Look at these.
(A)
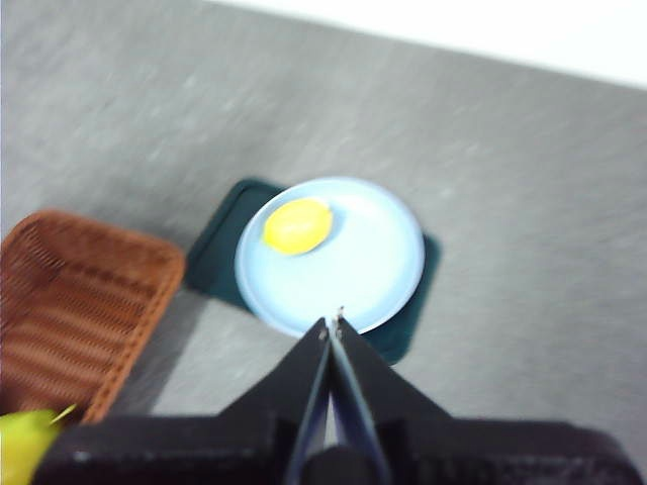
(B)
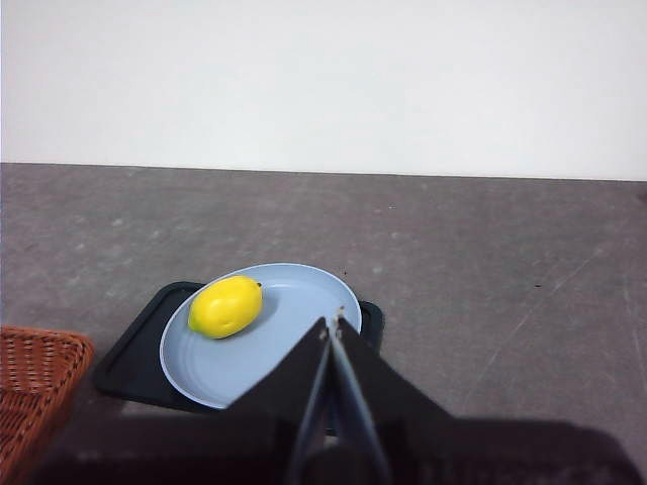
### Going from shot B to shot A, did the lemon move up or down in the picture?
Up.

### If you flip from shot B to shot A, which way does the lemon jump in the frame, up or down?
Up.

